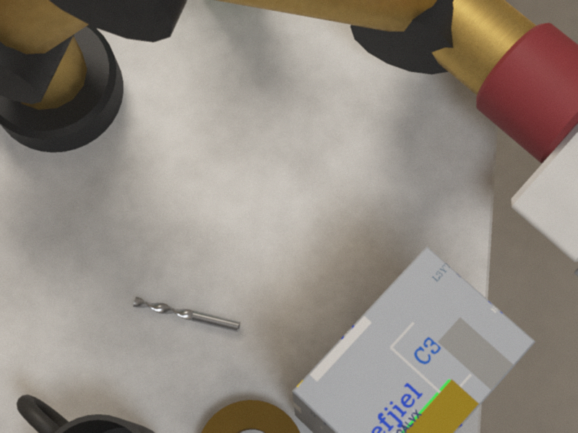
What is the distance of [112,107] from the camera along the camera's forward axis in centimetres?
64.1

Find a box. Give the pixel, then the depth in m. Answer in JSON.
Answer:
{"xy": [413, 359], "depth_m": 0.439}

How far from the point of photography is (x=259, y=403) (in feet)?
1.93

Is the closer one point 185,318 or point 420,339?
point 420,339

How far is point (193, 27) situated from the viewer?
0.68 m

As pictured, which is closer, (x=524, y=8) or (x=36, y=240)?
(x=36, y=240)

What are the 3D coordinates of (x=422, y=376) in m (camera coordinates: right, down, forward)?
(0.060, 0.073, 0.437)

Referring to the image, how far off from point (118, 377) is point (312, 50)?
0.847 feet

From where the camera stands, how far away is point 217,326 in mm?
615

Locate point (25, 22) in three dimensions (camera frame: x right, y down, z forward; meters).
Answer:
(-0.130, -0.096, 0.475)

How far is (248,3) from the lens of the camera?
45.2 centimetres

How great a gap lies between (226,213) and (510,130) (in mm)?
195

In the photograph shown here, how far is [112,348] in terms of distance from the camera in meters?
0.62

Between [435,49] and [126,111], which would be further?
[126,111]

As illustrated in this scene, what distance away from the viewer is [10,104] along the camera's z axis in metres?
0.62

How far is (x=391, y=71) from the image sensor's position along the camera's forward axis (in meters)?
0.67

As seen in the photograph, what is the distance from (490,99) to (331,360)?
19.9 cm

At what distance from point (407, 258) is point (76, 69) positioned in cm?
24.4
